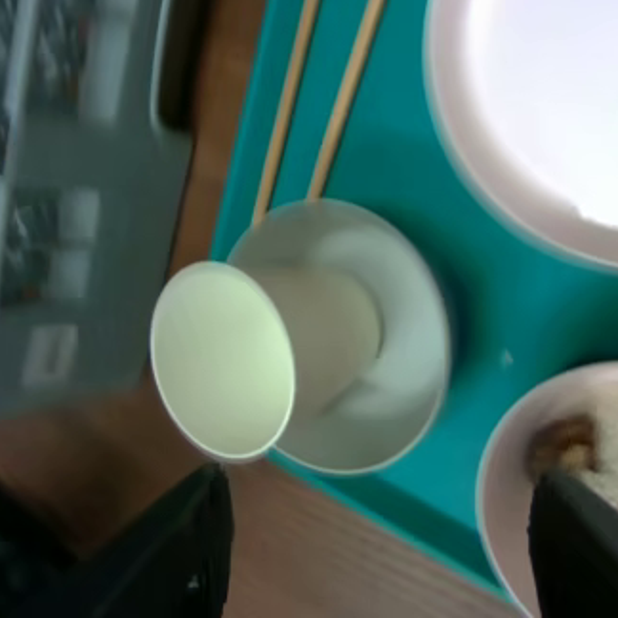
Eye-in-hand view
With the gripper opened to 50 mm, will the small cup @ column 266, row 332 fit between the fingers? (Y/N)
N
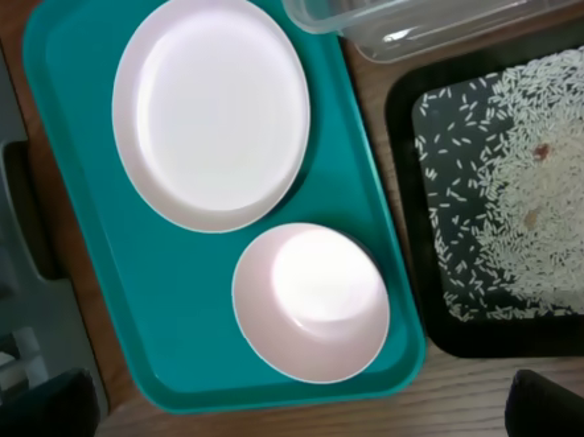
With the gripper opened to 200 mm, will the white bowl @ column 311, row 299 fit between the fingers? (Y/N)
Y
